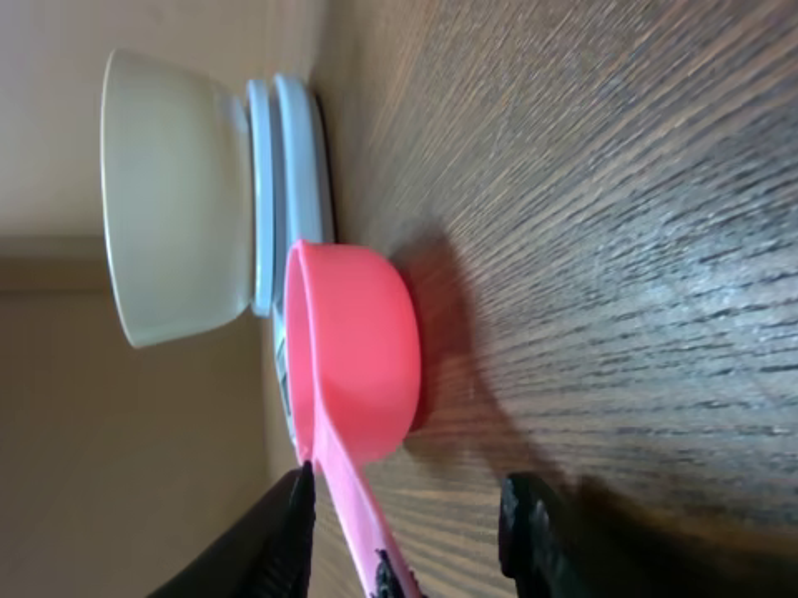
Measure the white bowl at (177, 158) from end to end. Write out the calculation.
True size: about 14.2 cm
Edge pixels: (177, 67), (177, 336)
Size in the image = 336 - 67 = 269 px
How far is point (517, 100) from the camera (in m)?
0.104
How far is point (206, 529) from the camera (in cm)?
94.8
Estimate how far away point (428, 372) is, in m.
0.158
